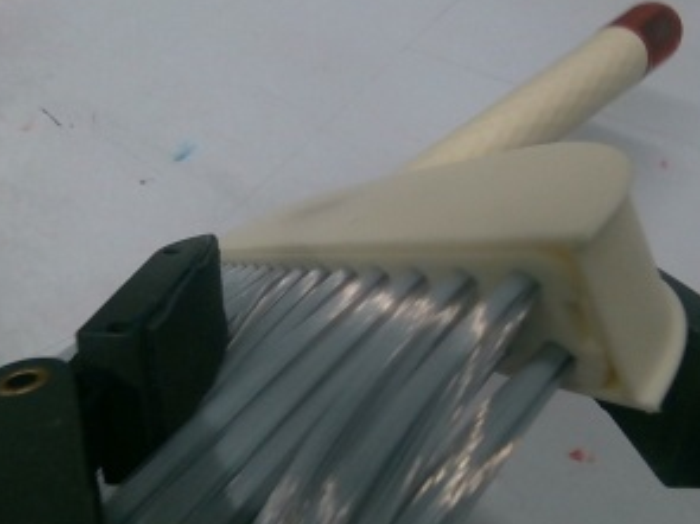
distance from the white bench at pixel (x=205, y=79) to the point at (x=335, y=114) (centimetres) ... 7.9
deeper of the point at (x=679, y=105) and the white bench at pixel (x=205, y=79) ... white bench at pixel (x=205, y=79)
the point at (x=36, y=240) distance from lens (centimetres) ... 22.0
